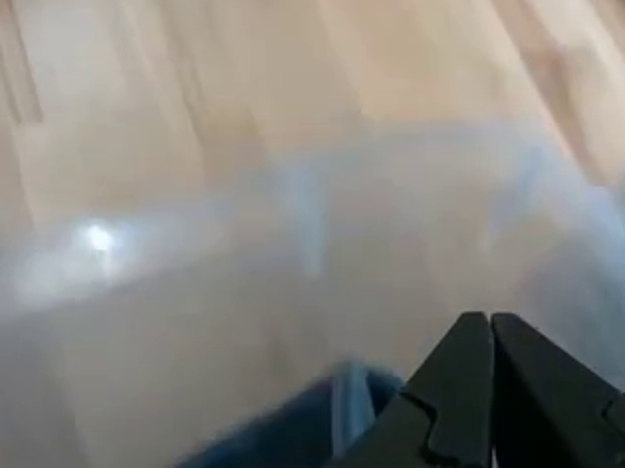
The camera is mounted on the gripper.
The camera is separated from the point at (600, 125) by 294 mm.
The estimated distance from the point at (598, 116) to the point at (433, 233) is 110 mm.
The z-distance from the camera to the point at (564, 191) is 279 mm.
